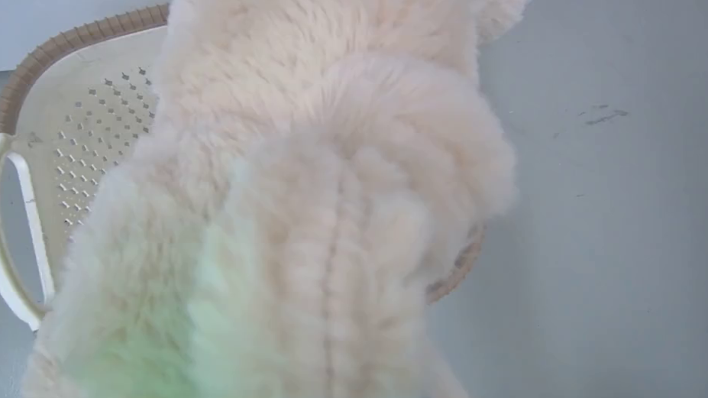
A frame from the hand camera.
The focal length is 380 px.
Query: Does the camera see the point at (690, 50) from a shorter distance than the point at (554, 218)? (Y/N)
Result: N
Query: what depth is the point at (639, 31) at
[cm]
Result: around 55 centimeters
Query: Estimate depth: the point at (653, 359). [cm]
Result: around 47 centimeters
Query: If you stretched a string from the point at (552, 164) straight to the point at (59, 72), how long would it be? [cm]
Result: around 51 centimeters
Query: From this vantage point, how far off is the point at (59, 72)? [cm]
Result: around 23 centimeters
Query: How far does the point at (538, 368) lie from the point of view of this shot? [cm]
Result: around 44 centimeters
